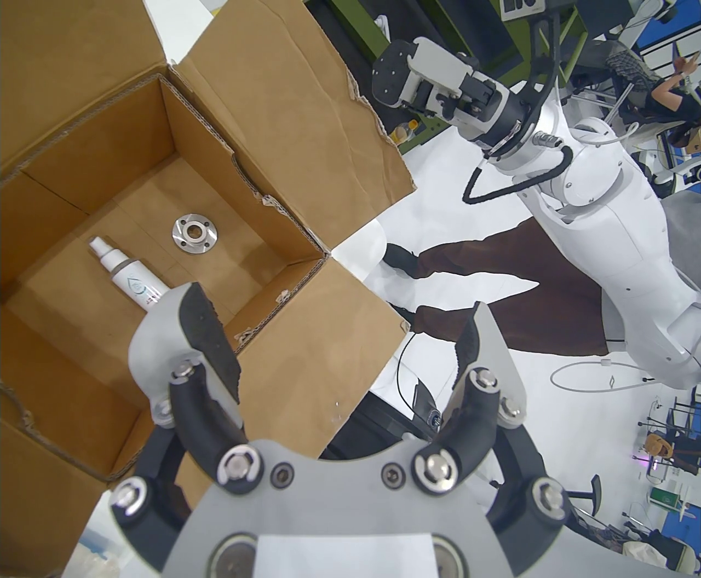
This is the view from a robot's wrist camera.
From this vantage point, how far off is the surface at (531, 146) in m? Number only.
0.260

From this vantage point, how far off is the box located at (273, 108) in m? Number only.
0.239

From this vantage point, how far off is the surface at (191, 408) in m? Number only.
0.076

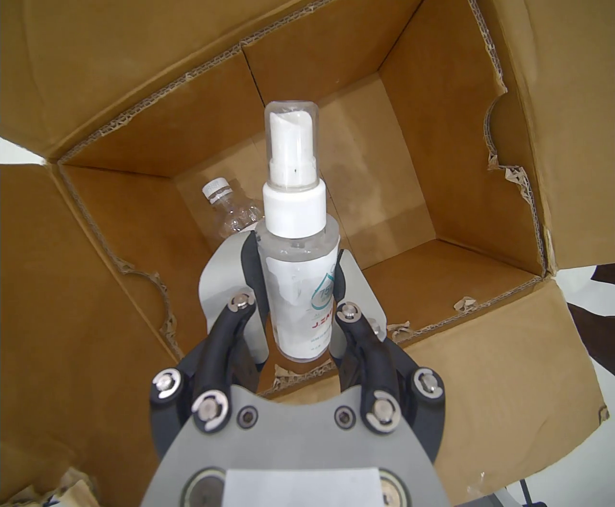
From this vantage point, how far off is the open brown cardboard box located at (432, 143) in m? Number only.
0.233

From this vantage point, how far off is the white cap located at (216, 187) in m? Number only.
0.254

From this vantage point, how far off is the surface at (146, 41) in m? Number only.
0.110

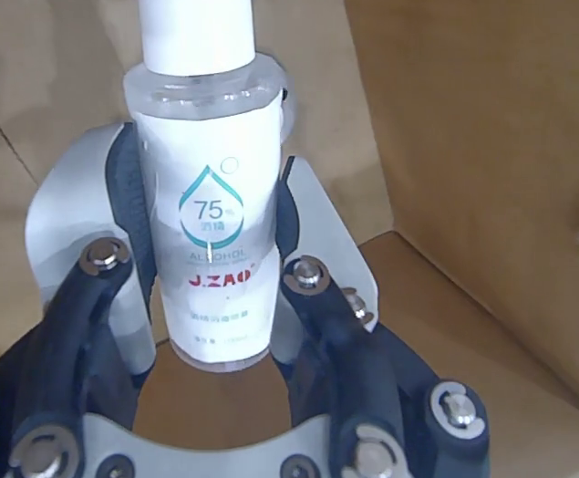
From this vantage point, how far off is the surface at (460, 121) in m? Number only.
0.192

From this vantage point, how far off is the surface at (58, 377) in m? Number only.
0.071

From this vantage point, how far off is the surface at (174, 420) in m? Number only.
0.241

